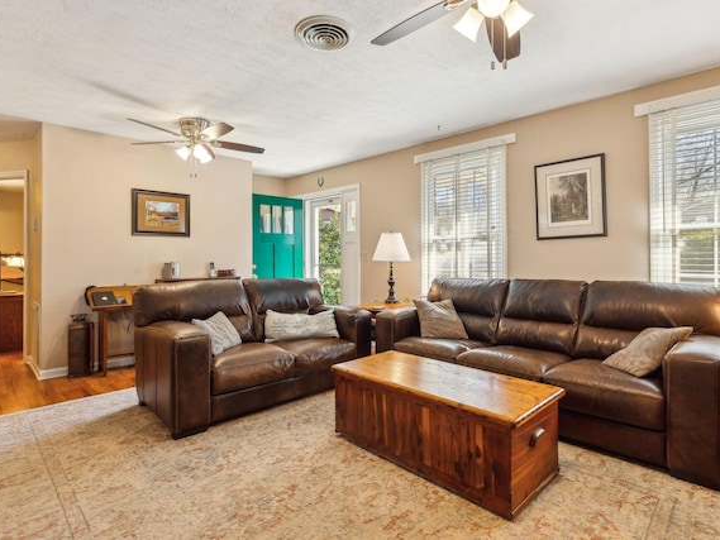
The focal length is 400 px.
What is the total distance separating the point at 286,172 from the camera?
635cm

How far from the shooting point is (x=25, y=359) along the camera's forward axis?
4.67 m

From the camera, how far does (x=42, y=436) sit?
2672 mm

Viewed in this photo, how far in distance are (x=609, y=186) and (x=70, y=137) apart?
5171 mm

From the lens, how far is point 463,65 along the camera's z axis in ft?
9.19

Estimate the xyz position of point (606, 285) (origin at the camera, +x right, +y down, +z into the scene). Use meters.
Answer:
(1.82, 0.11, 2.86)

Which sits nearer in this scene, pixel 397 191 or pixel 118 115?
pixel 118 115

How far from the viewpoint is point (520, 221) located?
3878mm

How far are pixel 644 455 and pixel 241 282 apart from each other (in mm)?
3202

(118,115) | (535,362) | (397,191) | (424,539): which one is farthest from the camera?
(397,191)

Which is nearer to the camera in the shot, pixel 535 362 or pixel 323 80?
pixel 535 362

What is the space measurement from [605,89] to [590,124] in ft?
1.03

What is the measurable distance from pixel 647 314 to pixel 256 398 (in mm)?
2745

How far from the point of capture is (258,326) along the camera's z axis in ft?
11.6

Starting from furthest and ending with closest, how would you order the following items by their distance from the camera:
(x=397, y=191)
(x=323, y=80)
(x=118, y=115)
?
(x=397, y=191), (x=118, y=115), (x=323, y=80)

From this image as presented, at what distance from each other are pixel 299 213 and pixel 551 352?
4.62 metres

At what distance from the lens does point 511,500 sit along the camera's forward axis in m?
1.68

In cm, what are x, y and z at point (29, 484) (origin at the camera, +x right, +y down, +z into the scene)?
(-168, 109, 210)

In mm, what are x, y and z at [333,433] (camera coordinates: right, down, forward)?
(-168, 1053, 2579)

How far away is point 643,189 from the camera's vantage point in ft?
10.2

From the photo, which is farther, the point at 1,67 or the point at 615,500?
the point at 1,67

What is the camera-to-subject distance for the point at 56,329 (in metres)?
4.14

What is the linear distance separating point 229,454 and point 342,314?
1526 millimetres
